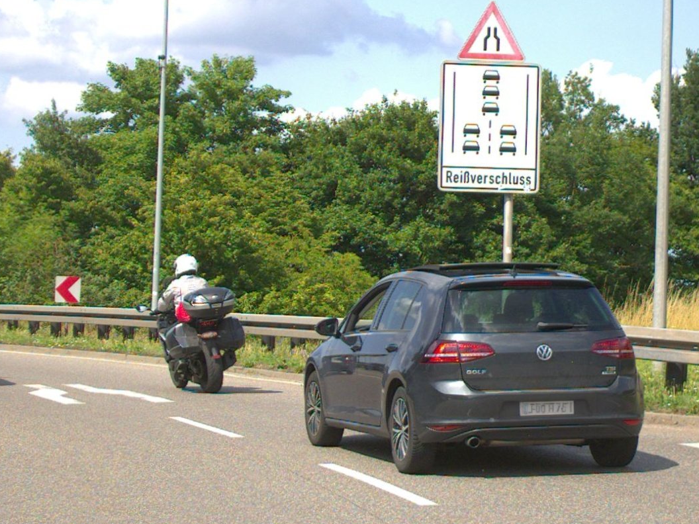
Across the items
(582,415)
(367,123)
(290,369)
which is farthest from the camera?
(367,123)

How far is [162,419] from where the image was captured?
22.2m

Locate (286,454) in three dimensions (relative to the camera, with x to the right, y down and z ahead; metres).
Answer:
(-0.50, 1.51, 17.95)

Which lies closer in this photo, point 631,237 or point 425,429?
point 425,429

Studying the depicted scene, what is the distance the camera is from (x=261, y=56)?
7583 cm

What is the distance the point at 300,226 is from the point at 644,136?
1530 centimetres

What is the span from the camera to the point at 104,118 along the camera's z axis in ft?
249

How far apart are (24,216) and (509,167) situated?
34.0 metres

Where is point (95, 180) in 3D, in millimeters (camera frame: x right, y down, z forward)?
(-7817, -2507, 69969)

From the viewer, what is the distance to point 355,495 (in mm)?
14906

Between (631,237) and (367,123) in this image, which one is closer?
(367,123)

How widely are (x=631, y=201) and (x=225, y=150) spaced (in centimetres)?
2121

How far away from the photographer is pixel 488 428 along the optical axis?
14997 millimetres

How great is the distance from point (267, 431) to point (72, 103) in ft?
170

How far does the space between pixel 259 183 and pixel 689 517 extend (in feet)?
179

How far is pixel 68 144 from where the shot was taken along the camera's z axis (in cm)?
7148

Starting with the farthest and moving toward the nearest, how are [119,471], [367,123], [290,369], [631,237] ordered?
[631,237] > [367,123] > [290,369] > [119,471]

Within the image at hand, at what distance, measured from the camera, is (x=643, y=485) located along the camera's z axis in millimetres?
15297

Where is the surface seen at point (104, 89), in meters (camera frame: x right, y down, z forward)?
(-8.17, -5.73, 75.96)

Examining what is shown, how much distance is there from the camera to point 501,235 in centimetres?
6977

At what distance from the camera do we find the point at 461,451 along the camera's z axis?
597 inches

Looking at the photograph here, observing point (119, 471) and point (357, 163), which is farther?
point (357, 163)

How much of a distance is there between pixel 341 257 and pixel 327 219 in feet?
18.0
